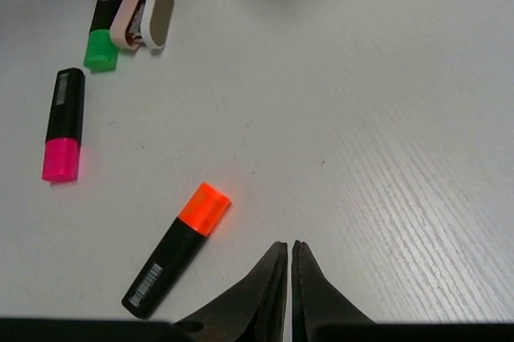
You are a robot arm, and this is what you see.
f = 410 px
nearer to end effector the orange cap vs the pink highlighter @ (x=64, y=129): orange cap
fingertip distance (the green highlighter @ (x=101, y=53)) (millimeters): 310
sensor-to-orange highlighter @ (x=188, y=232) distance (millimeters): 293
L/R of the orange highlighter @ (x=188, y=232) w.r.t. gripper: left
